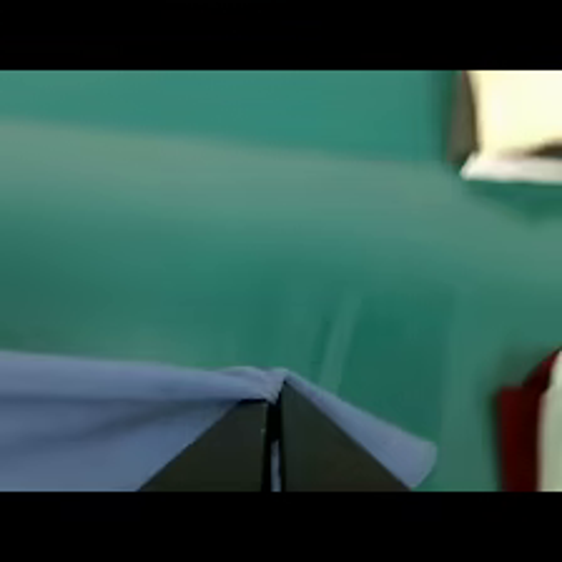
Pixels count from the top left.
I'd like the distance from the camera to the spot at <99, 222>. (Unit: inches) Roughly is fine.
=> 23
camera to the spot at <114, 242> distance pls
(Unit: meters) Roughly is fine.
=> 0.57
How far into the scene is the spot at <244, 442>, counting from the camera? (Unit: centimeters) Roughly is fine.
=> 12
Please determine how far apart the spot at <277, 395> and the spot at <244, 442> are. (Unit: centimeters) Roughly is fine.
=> 3
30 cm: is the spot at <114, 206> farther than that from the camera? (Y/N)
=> Y
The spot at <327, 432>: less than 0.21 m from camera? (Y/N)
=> Y
